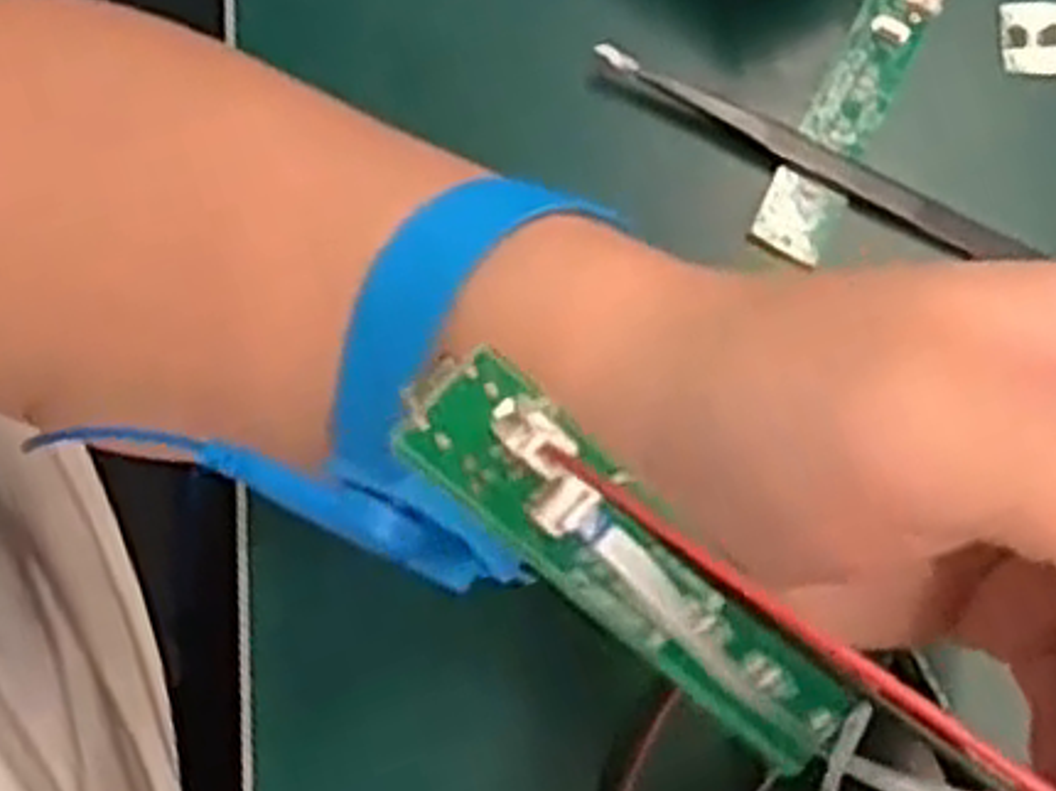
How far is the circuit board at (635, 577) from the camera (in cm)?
20.6
